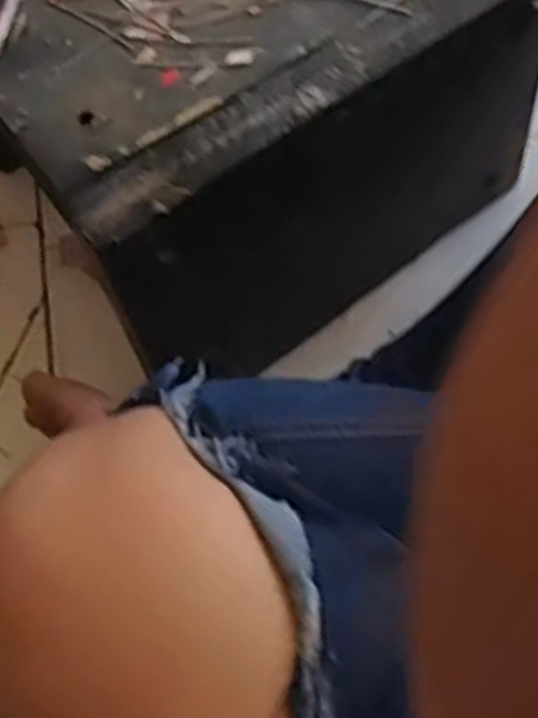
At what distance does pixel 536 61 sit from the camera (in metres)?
0.522

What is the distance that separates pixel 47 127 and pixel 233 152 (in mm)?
89

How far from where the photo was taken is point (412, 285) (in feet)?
2.073

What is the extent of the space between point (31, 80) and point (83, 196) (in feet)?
0.249

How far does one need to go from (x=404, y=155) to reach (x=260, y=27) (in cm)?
12.2

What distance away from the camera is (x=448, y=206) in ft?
2.026

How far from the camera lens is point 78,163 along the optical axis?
438mm

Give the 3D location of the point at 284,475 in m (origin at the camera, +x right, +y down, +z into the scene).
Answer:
(0.007, 0.045, 0.393)

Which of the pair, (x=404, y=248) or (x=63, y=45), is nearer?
(x=63, y=45)

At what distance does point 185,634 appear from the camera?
0.361 meters

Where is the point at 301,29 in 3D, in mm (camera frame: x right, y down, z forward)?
(16, -161, 461)

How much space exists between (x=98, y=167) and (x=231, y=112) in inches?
2.58

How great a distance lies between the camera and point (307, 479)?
15.55 inches

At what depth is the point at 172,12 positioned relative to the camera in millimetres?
472

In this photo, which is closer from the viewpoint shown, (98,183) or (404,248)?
(98,183)

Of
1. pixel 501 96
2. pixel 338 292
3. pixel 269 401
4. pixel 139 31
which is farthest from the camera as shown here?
pixel 338 292

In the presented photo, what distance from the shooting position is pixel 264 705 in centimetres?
34.8

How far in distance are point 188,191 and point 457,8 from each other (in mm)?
163

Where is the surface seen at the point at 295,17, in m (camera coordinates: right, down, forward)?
(0.012, -0.168, 0.464)

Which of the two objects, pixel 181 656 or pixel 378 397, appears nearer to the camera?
pixel 181 656

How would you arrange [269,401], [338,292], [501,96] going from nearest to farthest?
[269,401] < [501,96] < [338,292]

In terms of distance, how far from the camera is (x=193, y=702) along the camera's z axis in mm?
352

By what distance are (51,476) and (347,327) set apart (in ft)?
0.883
